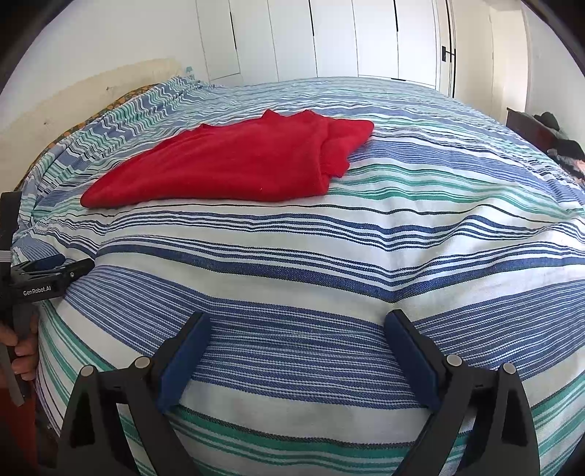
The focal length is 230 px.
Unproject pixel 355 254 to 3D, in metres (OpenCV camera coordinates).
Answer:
(0.032, 0.001, 0.118)

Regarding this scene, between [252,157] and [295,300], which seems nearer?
[295,300]

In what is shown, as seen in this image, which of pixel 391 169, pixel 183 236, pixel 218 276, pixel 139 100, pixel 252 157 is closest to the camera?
pixel 218 276

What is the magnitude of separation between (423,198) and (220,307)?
14.9 centimetres

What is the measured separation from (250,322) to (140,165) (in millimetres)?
299

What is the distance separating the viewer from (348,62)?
4.918ft

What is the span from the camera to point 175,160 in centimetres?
22.4

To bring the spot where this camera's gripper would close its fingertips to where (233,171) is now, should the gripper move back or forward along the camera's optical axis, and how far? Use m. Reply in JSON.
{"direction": "forward", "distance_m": 0.046}

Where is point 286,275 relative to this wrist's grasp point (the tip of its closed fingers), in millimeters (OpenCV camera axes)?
(-6, -24, -15)

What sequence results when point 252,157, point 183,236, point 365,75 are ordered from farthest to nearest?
point 365,75, point 252,157, point 183,236

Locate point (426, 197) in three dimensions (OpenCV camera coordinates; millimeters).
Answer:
(95, -39, 140)

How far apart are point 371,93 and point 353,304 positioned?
67.6cm

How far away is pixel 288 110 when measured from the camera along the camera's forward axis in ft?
1.25

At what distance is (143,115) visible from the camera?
70.6cm

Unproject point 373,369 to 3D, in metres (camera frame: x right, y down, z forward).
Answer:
(0.031, 0.047, 0.079)

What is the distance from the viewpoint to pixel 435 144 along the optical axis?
0.664 ft

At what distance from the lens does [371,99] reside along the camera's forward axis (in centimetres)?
42.6

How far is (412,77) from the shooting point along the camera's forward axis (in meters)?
1.44

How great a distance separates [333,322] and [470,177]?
18.5cm

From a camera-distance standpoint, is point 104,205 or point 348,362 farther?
point 104,205

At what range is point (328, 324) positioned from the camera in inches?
3.74

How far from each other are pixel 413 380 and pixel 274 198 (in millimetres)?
137

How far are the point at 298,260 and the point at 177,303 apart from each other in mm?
70

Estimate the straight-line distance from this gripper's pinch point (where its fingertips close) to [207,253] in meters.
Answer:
0.07

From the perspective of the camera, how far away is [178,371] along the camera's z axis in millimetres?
66

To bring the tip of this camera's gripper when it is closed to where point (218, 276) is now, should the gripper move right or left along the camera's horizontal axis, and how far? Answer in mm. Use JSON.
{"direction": "left", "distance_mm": 43}

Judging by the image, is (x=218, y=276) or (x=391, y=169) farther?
(x=391, y=169)
